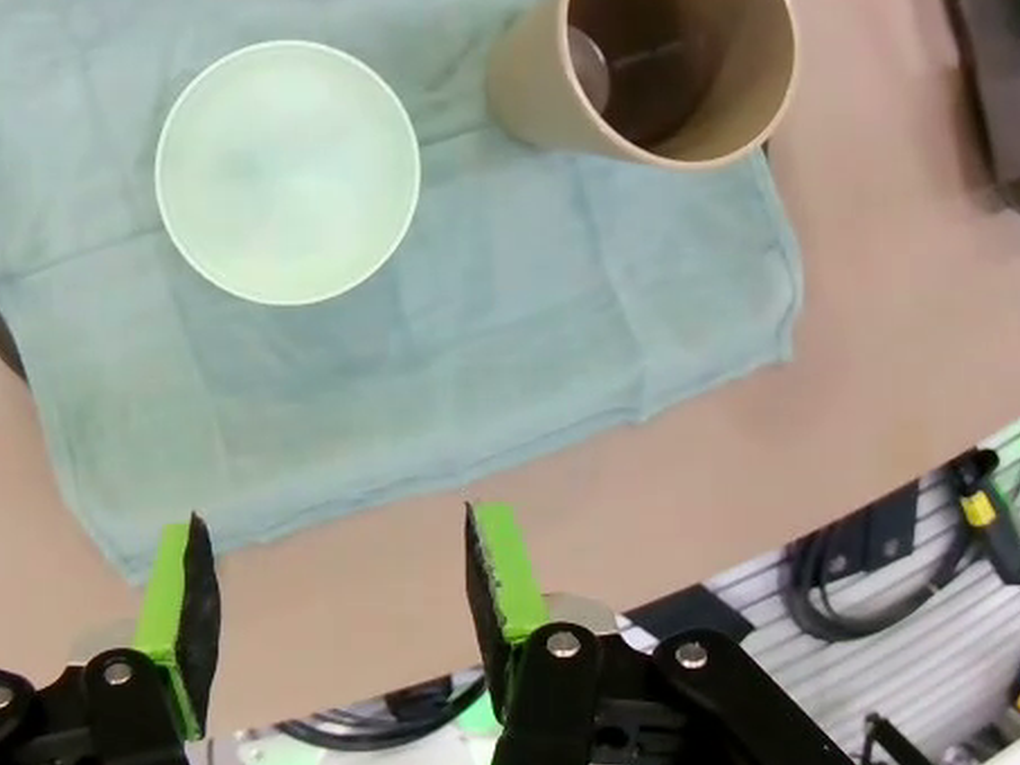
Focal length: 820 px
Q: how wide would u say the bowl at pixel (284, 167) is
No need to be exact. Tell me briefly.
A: About 5 inches across.
